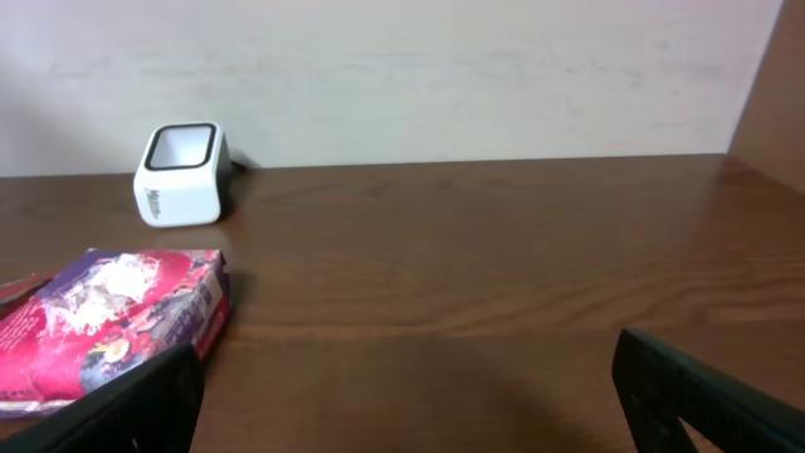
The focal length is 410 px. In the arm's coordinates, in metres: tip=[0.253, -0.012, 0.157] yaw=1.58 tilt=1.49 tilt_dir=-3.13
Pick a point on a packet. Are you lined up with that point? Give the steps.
Packet: pixel (115, 308)
Spot straight below the gripper: below the image
Gap right in the image ≈ -0.191 m
Gap up in the image ≈ 0.140 m
Image right, in the arm's axes = (cos(yaw), sin(yaw)) = (cos(1.58), sin(1.58)) = (-0.009, 1.000)
Image up, in the arm's axes = (-sin(yaw), cos(yaw)) = (-1.000, -0.009)
Move = gap right · image right + gap up · image up = -0.191 · (-0.009, 1.000) + 0.140 · (-1.000, -0.009) = (-0.138, -0.192) m
Target = tip + move = (0.253, -0.012) + (-0.138, -0.192) = (0.115, -0.204) m
Length of the move = √((-0.138)² + (-0.192)²) = 0.236 m
Lined up (within 0.02 m)? 0.236 ≥ 0.02, so no
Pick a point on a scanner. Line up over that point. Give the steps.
Scanner: pixel (180, 174)
Spot straight below the gripper: below the image
Gap right in the image ≈ -0.244 m
Gap up in the image ≈ 0.349 m
Image right, in the arm's axes = (cos(yaw), sin(yaw)) = (cos(1.58), sin(1.58)) = (-0.009, 1.000)
Image up, in the arm's axes = (-sin(yaw), cos(yaw)) = (-1.000, -0.009)
Move = gap right · image right + gap up · image up = -0.244 · (-0.009, 1.000) + 0.349 · (-1.000, -0.009) = (-0.347, -0.247) m
Target = tip + move = (0.253, -0.012) + (-0.347, -0.247) = (-0.094, -0.259) m
Length of the move = √((-0.347)² + (-0.247)²) = 0.426 m
Lined up before the move (within 0.02 m)? 0.426 ≥ 0.02, so no
